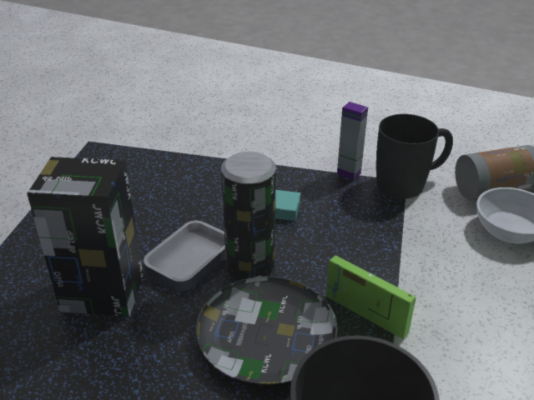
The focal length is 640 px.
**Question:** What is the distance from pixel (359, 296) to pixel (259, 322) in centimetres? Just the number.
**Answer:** 10

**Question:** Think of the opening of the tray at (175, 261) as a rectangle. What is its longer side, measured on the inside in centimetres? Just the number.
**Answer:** 8

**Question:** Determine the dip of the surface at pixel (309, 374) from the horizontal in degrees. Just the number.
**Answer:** 85

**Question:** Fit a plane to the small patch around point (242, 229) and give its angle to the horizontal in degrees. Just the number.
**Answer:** 90

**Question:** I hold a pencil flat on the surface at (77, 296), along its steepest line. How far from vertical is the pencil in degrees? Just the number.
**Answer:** 0

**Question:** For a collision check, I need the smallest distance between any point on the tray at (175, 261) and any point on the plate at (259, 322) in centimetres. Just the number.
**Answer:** 3

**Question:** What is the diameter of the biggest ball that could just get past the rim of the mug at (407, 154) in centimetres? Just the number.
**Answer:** 7

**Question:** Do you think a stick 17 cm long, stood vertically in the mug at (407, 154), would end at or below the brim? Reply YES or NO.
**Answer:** NO.

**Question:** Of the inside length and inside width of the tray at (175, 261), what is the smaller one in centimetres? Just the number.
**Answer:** 6

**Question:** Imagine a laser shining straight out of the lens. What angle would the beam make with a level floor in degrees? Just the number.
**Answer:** 37

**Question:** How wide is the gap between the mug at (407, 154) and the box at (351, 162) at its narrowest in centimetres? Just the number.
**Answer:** 2

